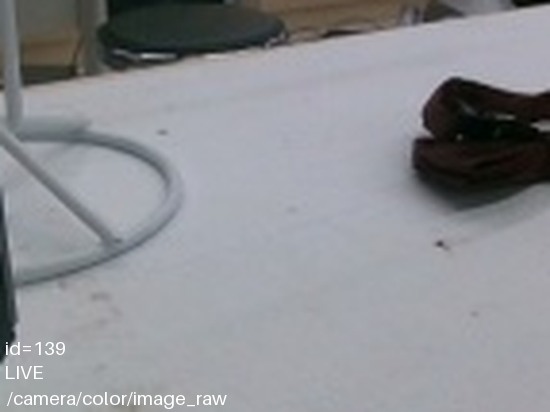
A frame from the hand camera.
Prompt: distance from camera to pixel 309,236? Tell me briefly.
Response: The depth is 0.296 meters.

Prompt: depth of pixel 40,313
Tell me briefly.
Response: Somewhere near 0.252 meters.

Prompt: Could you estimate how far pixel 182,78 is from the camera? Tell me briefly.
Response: I'd estimate 0.471 meters.

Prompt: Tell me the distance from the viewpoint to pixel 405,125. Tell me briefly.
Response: Looks like 0.404 meters.

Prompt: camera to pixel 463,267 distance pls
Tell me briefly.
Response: Around 0.277 meters.

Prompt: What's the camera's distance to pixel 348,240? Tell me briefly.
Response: I'd say 0.294 meters.

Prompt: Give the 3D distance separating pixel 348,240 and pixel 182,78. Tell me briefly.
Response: That's roughly 0.211 meters.

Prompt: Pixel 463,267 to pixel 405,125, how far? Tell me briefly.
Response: They're about 0.140 meters apart.

